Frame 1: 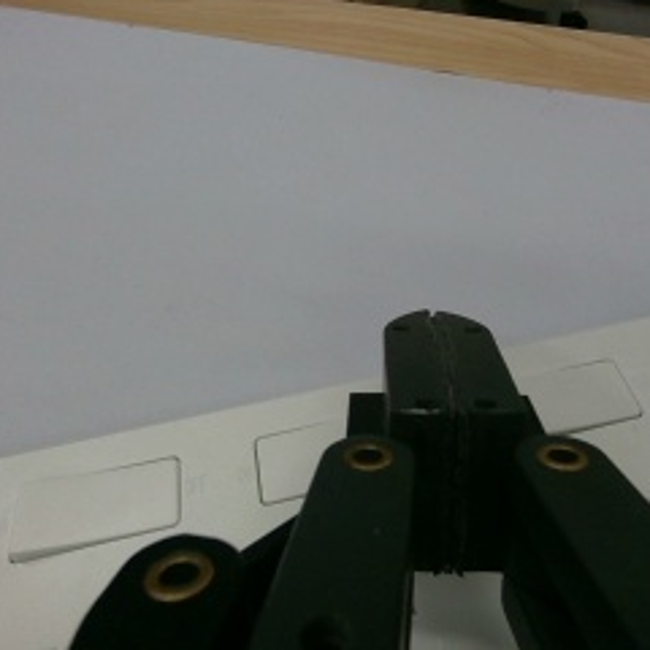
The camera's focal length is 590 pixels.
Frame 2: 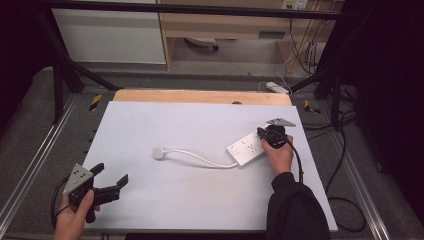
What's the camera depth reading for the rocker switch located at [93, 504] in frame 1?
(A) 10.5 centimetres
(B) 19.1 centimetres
(A)
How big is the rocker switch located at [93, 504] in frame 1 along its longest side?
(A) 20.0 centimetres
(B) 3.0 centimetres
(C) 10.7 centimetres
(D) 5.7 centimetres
(B)
